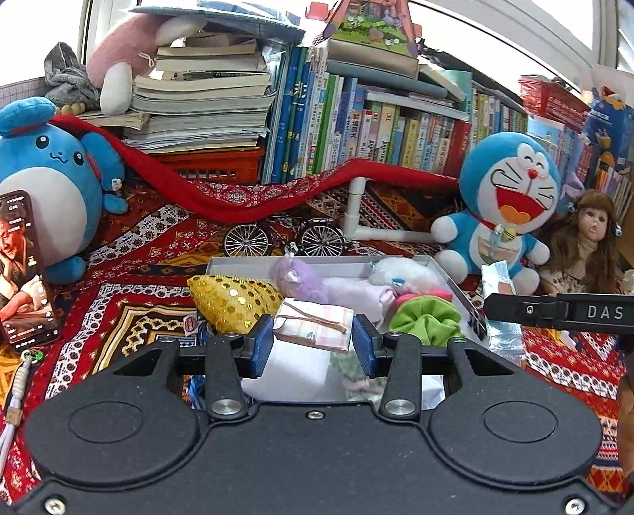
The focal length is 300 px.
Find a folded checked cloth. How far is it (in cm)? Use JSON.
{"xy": [314, 326], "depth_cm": 14.6}
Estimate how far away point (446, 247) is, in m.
0.432
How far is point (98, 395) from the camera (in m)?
0.052
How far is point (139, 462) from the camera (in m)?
0.037
